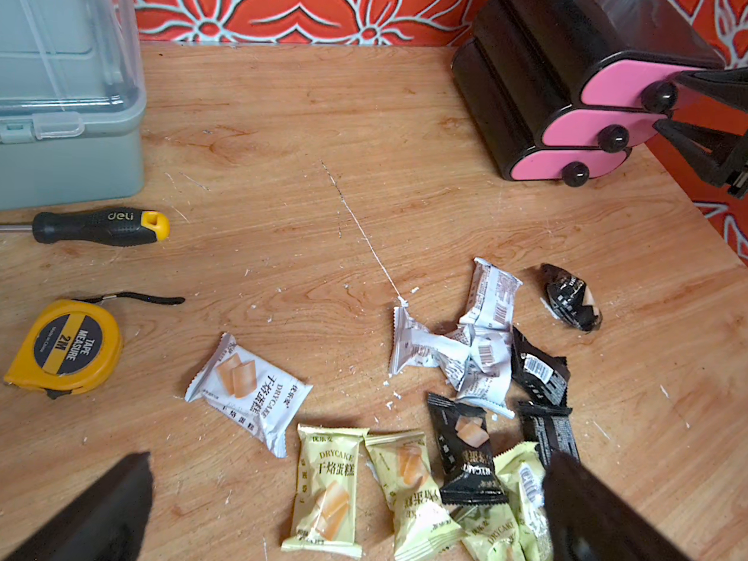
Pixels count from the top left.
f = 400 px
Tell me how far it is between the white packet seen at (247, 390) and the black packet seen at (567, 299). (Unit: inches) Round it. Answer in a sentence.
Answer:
From the white packet seen at (247, 390) to the black packet seen at (567, 299) it is 13 in.
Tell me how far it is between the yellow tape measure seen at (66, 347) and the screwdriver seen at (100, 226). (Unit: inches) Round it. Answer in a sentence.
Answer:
From the yellow tape measure to the screwdriver it is 4 in.
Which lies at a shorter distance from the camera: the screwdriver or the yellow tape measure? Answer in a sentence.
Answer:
Of the screwdriver and the yellow tape measure, nearest the camera position is the yellow tape measure.
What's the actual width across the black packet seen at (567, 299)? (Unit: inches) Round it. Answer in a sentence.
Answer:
The black packet seen at (567, 299) is approximately 2 in in width.
